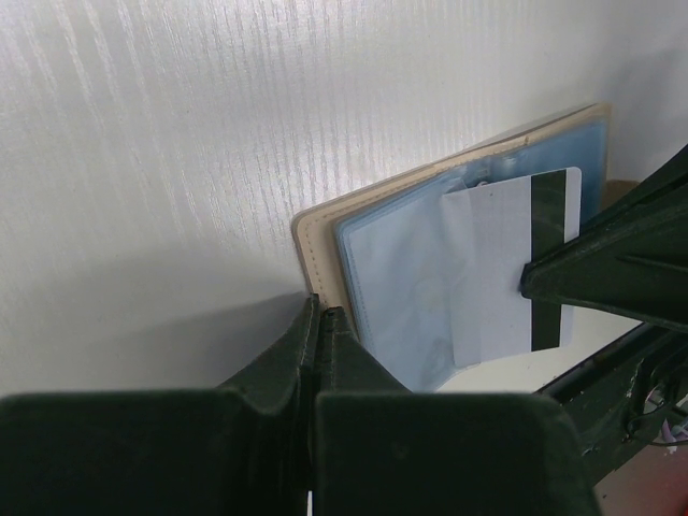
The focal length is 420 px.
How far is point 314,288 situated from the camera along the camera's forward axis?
0.145 m

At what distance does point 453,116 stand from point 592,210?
3.75 inches

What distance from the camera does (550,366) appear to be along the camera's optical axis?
25.3 centimetres

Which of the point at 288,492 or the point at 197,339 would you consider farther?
the point at 197,339

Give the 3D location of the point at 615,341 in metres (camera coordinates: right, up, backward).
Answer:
(0.190, -0.055, -0.295)

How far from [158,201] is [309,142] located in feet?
0.156

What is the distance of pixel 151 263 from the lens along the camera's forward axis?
0.119 metres

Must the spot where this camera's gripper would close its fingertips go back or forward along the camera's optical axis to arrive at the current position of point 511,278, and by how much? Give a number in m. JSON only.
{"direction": "forward", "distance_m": 0.024}

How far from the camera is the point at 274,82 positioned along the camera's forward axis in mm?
119

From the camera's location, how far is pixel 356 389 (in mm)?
77

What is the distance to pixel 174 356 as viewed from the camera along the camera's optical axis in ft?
0.432

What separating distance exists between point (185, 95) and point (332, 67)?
1.74 inches

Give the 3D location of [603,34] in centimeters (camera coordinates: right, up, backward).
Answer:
(11.0, 9.8, -17.9)

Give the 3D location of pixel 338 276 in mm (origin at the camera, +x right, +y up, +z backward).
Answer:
(-3, -5, -146)

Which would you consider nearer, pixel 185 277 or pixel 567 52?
pixel 185 277

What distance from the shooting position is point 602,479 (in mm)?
359

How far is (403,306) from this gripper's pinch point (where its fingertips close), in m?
0.030

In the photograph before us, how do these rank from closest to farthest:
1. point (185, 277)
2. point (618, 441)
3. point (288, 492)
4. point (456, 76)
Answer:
point (288, 492)
point (185, 277)
point (456, 76)
point (618, 441)

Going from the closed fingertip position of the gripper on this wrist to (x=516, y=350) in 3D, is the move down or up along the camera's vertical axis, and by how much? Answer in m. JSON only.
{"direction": "down", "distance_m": 0.020}

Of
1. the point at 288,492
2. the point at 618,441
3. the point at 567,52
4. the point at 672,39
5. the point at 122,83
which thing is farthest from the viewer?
the point at 618,441

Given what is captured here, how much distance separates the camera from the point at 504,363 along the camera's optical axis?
227 millimetres

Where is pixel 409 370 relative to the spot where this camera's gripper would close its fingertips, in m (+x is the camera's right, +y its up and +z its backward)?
(0.032, -0.025, -0.022)

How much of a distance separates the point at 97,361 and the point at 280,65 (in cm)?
10.0

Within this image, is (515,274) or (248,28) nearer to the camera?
(248,28)

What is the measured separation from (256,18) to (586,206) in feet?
0.542

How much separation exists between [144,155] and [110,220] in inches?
0.77

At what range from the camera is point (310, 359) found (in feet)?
0.312
